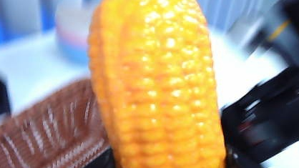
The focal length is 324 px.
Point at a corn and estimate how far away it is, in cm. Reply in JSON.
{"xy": [158, 119], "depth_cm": 10.9}
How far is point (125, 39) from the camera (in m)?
0.105
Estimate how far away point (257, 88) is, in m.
0.322
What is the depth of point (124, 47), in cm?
10.6
